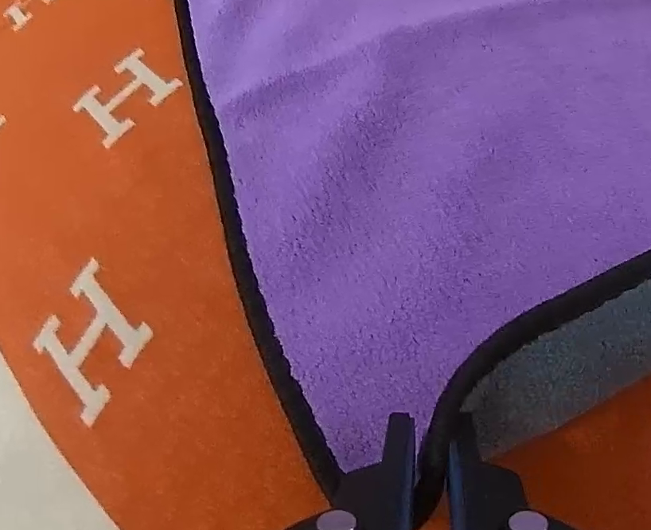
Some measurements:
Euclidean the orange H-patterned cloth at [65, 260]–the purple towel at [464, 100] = 17.4 cm
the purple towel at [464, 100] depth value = 17.8 cm
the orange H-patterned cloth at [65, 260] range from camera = 18.7 cm
